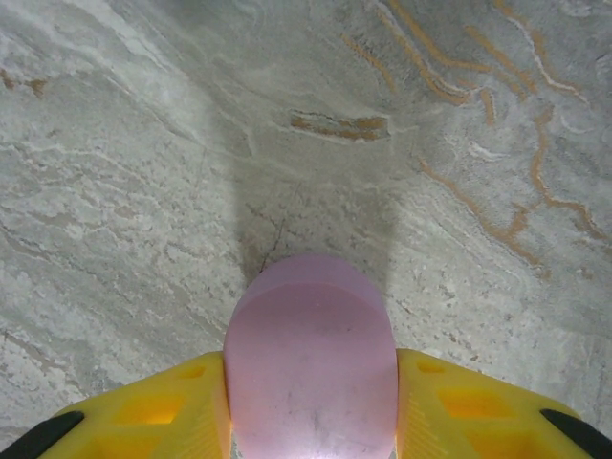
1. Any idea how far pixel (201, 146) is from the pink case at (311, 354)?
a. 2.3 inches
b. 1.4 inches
a
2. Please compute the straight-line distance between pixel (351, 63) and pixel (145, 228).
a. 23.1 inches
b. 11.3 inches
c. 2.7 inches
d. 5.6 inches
c
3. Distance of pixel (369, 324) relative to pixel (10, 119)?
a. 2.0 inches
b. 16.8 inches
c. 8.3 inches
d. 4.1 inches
d
